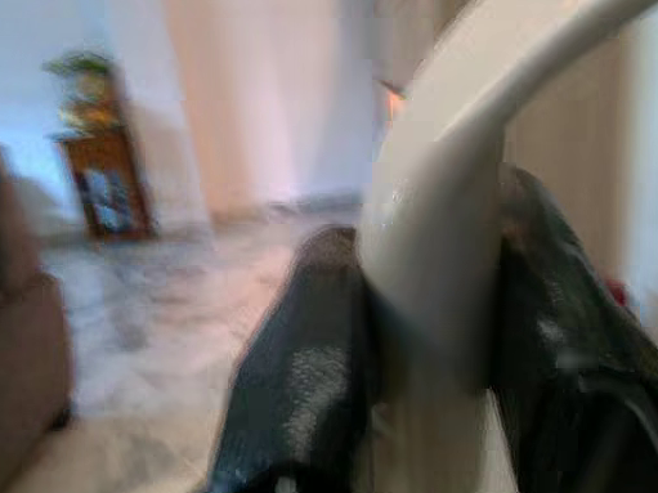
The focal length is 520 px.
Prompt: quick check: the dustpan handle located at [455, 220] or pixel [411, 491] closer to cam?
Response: the dustpan handle located at [455, 220]

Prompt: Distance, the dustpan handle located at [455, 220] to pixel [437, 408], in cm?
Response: 3.3 cm

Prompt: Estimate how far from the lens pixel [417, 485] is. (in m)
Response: 0.094 m

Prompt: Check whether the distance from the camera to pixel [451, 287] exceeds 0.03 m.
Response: yes

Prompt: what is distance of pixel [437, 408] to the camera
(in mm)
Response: 81 mm

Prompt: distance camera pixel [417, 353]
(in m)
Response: 0.074 m

